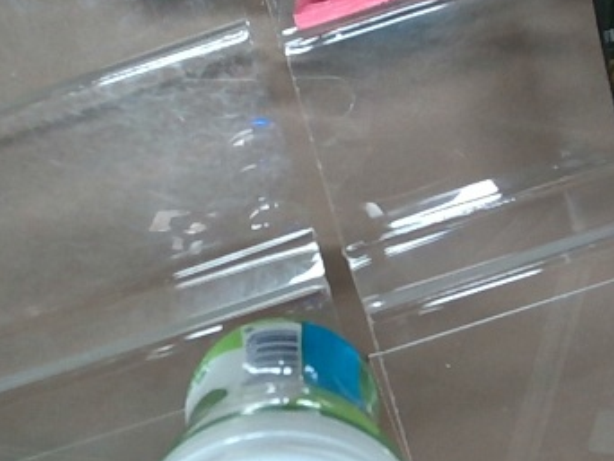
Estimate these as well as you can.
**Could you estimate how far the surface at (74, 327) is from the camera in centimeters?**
33.6 centimetres

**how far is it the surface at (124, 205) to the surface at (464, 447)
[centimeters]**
21.0 centimetres

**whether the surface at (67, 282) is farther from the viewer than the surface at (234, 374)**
Yes

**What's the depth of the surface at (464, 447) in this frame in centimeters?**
35.5 centimetres

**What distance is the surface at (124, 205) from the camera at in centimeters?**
32.8 centimetres

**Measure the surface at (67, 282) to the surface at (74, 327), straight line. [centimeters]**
2.3 centimetres

